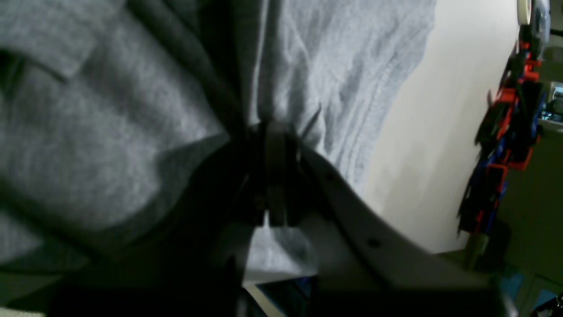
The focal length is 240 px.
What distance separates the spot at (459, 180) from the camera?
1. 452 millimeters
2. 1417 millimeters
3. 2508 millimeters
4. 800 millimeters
1.

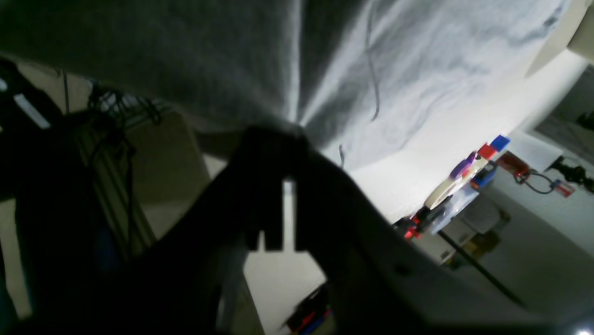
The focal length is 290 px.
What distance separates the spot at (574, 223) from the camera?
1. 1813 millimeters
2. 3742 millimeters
2.

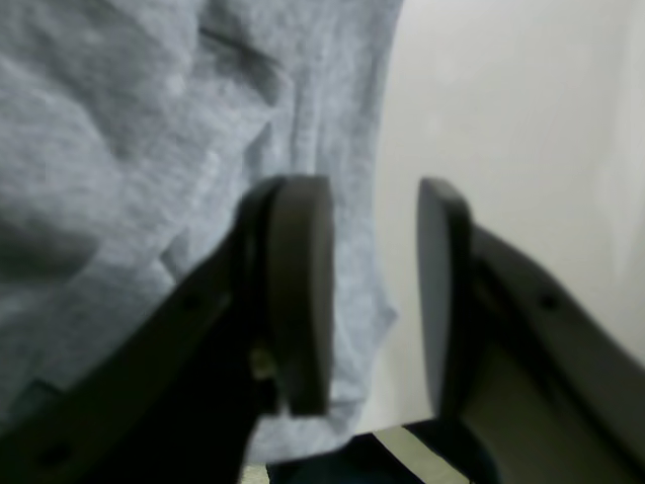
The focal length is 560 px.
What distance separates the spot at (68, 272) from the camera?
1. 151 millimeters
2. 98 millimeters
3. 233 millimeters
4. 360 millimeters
1.

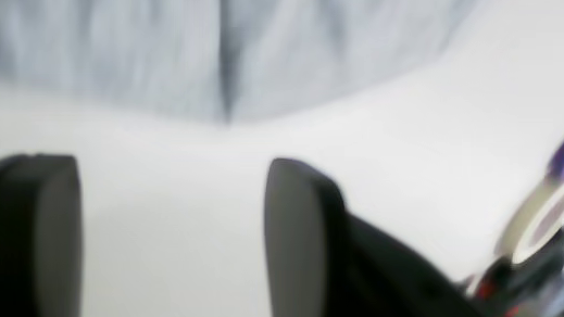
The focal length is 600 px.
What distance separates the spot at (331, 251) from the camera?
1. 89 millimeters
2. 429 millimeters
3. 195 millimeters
1.

